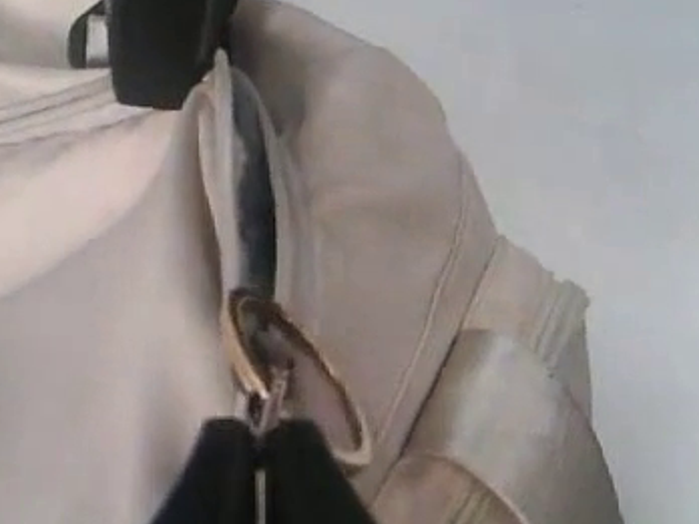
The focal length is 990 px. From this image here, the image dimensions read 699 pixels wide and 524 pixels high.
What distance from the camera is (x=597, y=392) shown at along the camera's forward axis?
16.13 inches

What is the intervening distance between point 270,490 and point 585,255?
1.268 feet

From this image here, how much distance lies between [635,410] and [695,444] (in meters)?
0.024

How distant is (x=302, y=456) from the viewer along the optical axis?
4.11 inches

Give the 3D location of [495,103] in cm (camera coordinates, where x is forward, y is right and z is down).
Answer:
(55.7, 8.0, -8.8)

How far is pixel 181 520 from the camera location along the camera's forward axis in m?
0.091

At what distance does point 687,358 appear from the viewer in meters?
0.423

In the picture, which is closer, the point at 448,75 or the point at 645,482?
the point at 645,482

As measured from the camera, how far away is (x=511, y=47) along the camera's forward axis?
59.7 centimetres

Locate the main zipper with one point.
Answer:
(250, 189)

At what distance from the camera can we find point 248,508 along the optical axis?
0.311 feet

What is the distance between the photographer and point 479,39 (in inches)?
23.82

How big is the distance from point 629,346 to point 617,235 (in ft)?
0.225

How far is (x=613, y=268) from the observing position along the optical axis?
46.2cm

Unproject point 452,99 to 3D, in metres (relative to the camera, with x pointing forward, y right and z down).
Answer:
(0.560, 0.057, -0.091)

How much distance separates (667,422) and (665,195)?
138 mm
